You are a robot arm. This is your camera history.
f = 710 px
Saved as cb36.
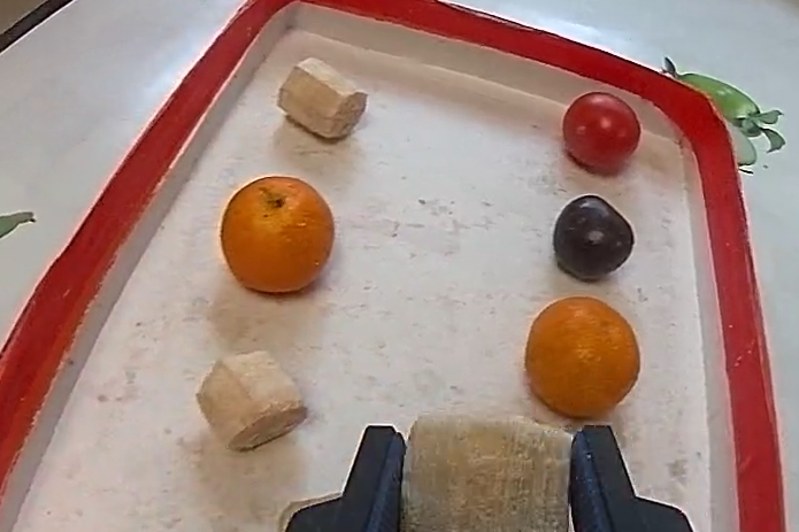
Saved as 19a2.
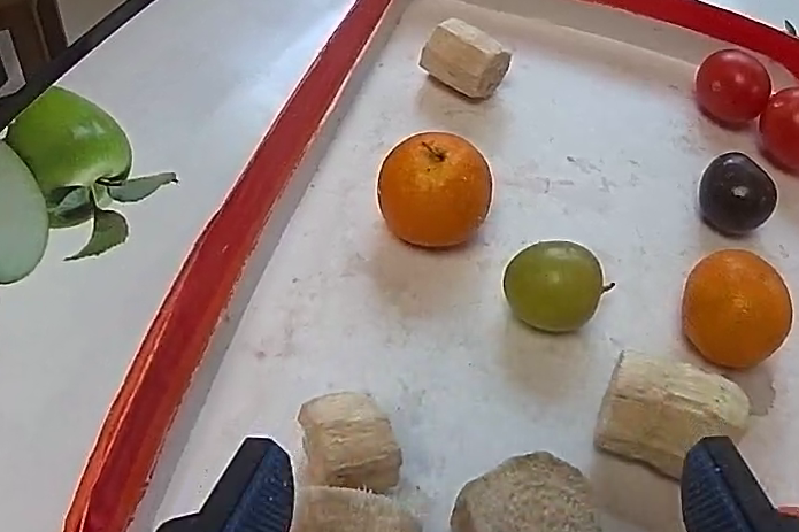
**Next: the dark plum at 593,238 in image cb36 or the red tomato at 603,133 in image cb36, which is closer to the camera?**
the dark plum

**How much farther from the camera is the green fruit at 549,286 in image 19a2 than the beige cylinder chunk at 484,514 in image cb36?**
8.5 centimeters

